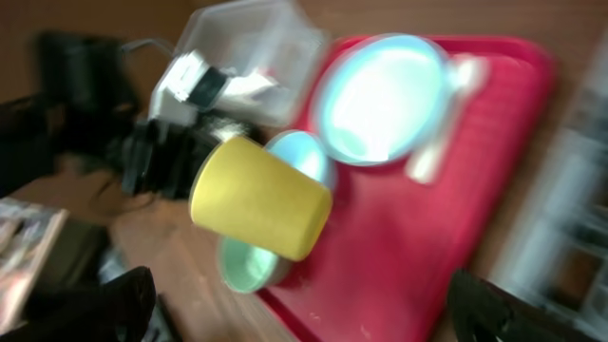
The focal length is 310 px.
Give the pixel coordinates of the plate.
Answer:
(385, 95)

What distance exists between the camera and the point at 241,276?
447 millimetres

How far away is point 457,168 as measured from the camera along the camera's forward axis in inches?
12.80

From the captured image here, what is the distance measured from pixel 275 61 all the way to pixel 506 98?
31.0 centimetres

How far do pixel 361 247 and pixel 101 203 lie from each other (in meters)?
0.83

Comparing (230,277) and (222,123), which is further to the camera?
(222,123)

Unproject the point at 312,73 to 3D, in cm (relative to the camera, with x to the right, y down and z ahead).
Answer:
(1.9, -16.2, 51.7)

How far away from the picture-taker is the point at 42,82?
0.26 meters

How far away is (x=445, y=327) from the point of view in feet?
0.95

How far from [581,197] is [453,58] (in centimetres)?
20.6

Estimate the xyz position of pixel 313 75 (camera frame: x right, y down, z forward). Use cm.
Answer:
(2.2, -15.8, 51.4)

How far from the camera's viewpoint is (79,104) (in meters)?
0.27

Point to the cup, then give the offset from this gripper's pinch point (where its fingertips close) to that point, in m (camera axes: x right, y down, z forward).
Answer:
(256, 197), offset (-0.030, -0.017, 0.114)

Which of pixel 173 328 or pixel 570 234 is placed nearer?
pixel 570 234

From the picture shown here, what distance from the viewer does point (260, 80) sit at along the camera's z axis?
46.6 centimetres

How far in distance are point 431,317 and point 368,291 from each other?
0.238ft

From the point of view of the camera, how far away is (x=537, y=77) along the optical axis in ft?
0.99

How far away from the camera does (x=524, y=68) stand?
310 mm

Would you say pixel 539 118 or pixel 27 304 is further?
pixel 27 304
